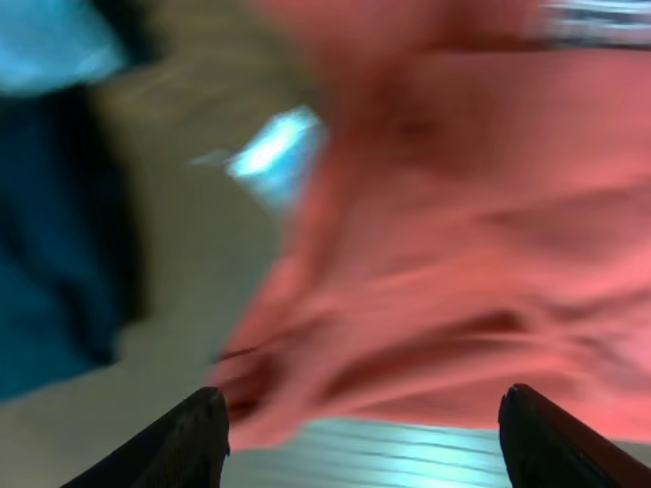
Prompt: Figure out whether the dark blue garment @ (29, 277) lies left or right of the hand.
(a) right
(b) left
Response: b

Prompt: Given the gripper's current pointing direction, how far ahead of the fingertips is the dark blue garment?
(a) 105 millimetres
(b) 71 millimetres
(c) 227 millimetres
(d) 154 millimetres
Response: b

